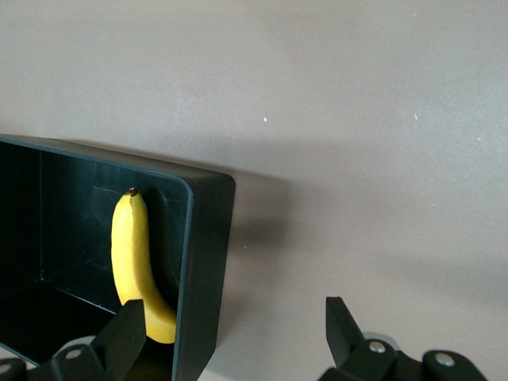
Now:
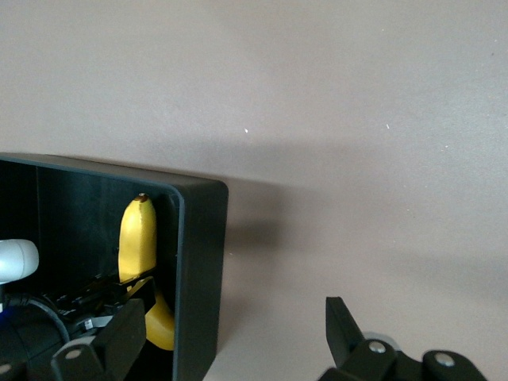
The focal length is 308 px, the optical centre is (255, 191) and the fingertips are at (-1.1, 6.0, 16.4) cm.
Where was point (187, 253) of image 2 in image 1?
[192, 247]
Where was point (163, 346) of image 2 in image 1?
[161, 340]
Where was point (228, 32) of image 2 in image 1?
[249, 16]
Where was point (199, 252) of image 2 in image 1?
[204, 246]
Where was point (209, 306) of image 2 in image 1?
[211, 301]
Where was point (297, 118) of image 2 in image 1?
[318, 107]
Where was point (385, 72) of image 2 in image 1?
[415, 59]
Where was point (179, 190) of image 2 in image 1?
[188, 182]
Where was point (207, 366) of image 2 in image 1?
[207, 360]
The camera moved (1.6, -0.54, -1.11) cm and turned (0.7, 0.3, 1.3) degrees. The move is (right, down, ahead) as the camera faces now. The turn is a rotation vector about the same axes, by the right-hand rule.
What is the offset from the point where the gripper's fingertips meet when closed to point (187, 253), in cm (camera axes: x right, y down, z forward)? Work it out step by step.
In image 1: (192, 247)
Lens distortion: small
With the camera's turn undone = (192, 247) rotated by (-0.7, -0.3, -1.3) degrees = (192, 252)
Parallax in x = 192 − 187 = 5 px, too small to triangulate
Depth ≈ 25.3 cm
Right of the camera = (x − centre x) × depth / focal length = (187 − 255) × 25.3 / 308 = -5.6 cm
Down from the camera = (y − centre y) × depth / focal length = (253 − 191) × 25.3 / 308 = 5.1 cm
Offset = (right, down, depth) − fingertips = (-5.6, 5.1, 25.3) − (-1.1, 6.0, 16.4) = (-4.5, -0.9, 8.9) cm
Would closing now pinch that exact spot? no
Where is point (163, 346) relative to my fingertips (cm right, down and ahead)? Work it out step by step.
In image 1: (161, 340)
Lens distortion: small
With the camera's turn undone = (161, 340) rotated by (-0.7, -0.3, -1.3) degrees = (162, 347)
Parallax in x = 162 − 163 = -1 px, too small to triangulate
Depth ≈ 34.0 cm
Right of the camera ≈ -10.3 cm
Down from the camera ≈ 17.3 cm
Offset = (right, down, depth) − fingertips = (-10.3, 17.3, 34.0) − (-1.1, 6.0, 16.4) = (-9.2, 11.3, 17.6) cm
Would closing now pinch that exact spot? no
